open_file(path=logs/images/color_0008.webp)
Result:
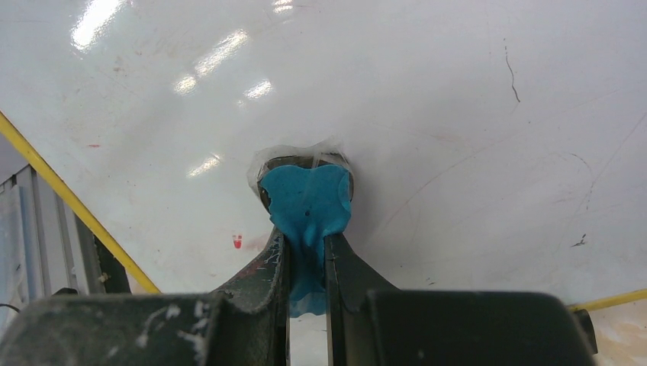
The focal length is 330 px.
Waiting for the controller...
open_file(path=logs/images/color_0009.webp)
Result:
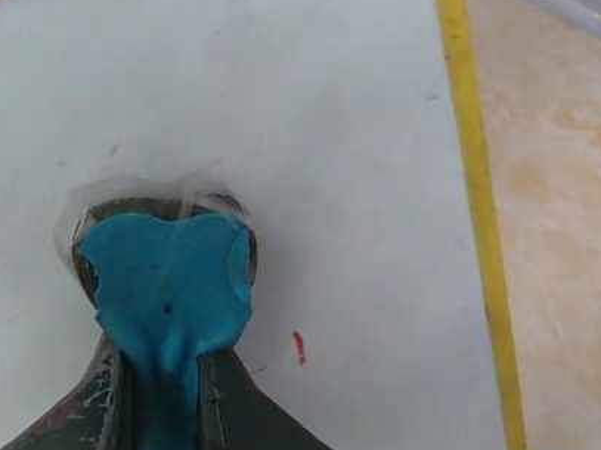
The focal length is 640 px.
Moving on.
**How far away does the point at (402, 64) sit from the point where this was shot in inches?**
5.8 in

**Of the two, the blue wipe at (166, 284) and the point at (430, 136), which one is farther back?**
the point at (430, 136)

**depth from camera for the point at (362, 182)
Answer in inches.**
6.1 in

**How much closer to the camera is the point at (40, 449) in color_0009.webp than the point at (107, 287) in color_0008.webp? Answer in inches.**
10.1 in

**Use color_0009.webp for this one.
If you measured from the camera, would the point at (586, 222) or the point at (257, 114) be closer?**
the point at (257, 114)

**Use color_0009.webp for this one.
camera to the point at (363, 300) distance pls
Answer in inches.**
6.4 in

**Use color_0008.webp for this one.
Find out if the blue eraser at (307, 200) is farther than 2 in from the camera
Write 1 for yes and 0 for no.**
1

